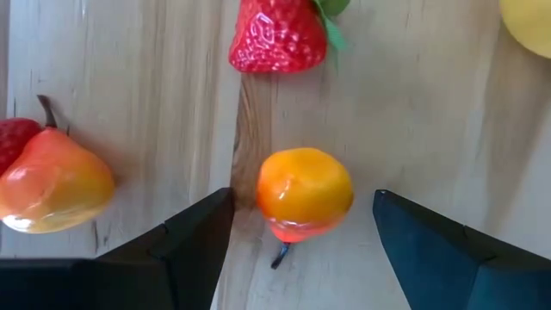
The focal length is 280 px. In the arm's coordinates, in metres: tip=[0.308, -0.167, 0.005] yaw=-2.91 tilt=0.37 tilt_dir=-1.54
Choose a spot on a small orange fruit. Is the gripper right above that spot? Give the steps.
Small orange fruit: at (305, 193)
Where the gripper would land: (303, 205)
Gap right in the image ~ -0.004 m
Gap up in the image ~ 0.008 m
Image right, in the arm's axes = (cos(yaw), sin(yaw)) = (cos(-2.91), sin(-2.91)) = (-0.973, -0.230)
Image up, in the arm's axes = (-sin(yaw), cos(yaw)) = (0.230, -0.973)
Move = gap right * image right + gap up * image up = -0.004 * (-0.973, -0.230) + 0.008 * (0.230, -0.973) = (0.006, -0.007) m
Goal = tip + move = (0.308, -0.167) + (0.006, -0.007) = (0.314, -0.174) m
Distance to move = sqrt(0.006**2 + (-0.007)**2) = 0.009 m
Lined up (within 0.02 m)? 0.009 < 0.02, so yes
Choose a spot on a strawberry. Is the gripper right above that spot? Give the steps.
Strawberry: at (278, 38)
Where the gripper would land: (303, 205)
Gap right in the image ~ -0.012 m
Gap up in the image ~ 0.051 m
Image right, in the arm's axes = (cos(yaw), sin(yaw)) = (cos(-2.91), sin(-2.91)) = (-0.973, -0.230)
Image up, in the arm's axes = (-sin(yaw), cos(yaw)) = (0.230, -0.973)
Move = gap right * image right + gap up * image up = -0.012 * (-0.973, -0.230) + 0.051 * (0.230, -0.973) = (0.023, -0.047) m
Goal = tip + move = (0.308, -0.167) + (0.023, -0.047) = (0.331, -0.214) m
Distance to move = sqrt(0.023**2 + (-0.047)**2) = 0.052 m
Lined up (within 0.02 m)? 0.052 >= 0.02, so no
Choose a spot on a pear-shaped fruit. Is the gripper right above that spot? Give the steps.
Pear-shaped fruit: at (53, 188)
Where the gripper would land: (303, 205)
Gap right in the image ~ -0.077 m
Gap up in the image ~ 0.010 m
Image right, in the arm's axes = (cos(yaw), sin(yaw)) = (cos(-2.91), sin(-2.91)) = (-0.973, -0.230)
Image up, in the arm's axes = (-sin(yaw), cos(yaw)) = (0.230, -0.973)
Move = gap right * image right + gap up * image up = -0.077 * (-0.973, -0.230) + 0.010 * (0.230, -0.973) = (0.077, 0.008) m
Goal = tip + move = (0.308, -0.167) + (0.077, 0.008) = (0.385, -0.159) m
Distance to move = sqrt(0.077**2 + 0.008**2) = 0.077 m
Lined up (within 0.02 m)? 0.077 >= 0.02, so no
